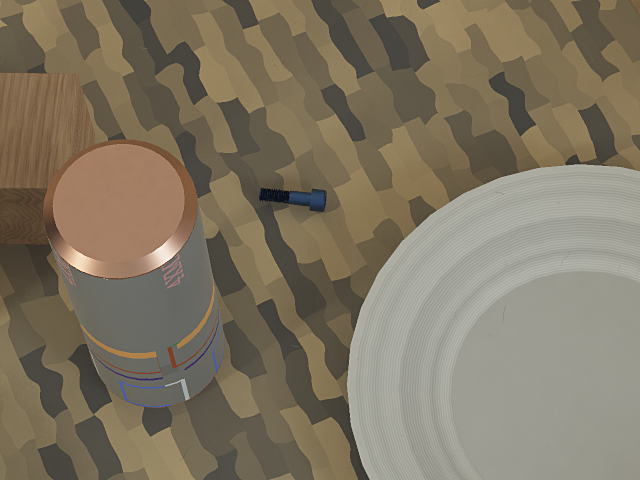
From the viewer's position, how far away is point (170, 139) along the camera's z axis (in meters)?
0.809

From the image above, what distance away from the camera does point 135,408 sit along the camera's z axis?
0.758 meters

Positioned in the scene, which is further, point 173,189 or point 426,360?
point 426,360

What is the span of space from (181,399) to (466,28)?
21.0 centimetres

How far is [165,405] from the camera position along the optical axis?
75.1 centimetres

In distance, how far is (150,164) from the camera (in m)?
0.653

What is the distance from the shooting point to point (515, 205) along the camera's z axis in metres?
0.774

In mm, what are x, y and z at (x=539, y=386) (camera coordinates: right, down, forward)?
(87, 58, 753)

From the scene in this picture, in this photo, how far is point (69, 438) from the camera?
2.471 ft

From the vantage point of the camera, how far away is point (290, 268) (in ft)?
2.565

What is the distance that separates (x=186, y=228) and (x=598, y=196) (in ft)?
0.674

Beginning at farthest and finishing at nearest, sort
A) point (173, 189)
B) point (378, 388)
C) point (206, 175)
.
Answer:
1. point (206, 175)
2. point (378, 388)
3. point (173, 189)

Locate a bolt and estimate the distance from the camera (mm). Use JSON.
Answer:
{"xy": [296, 198], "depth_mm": 787}

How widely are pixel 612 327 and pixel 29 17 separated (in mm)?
288

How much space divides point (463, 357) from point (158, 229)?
0.169 metres

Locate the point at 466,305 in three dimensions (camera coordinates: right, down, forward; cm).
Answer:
(5.9, 2.6, 76.5)

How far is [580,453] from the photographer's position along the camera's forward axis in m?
0.740

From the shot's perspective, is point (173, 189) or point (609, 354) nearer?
point (173, 189)
